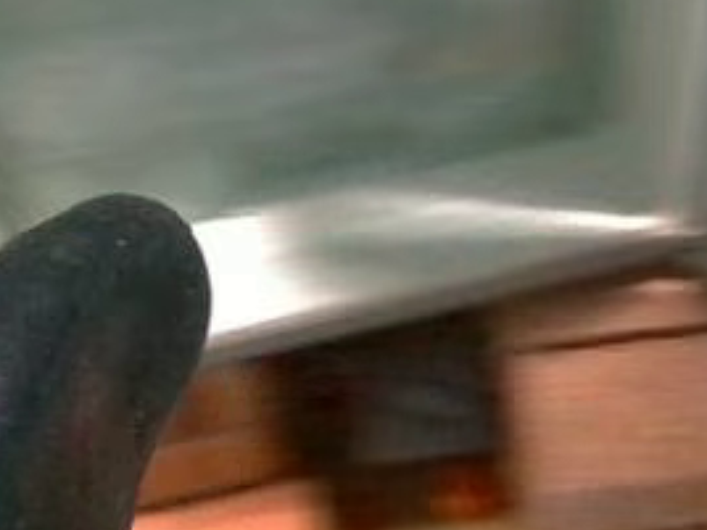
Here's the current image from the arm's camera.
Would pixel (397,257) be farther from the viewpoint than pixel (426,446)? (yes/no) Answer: No
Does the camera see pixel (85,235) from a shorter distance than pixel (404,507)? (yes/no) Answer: Yes
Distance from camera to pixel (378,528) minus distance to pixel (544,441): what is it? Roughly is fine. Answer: Around 201 millimeters, I think.
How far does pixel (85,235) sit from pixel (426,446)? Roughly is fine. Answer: That's roughly 758 millimeters.
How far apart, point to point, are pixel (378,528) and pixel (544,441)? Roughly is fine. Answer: Approximately 238 millimeters.
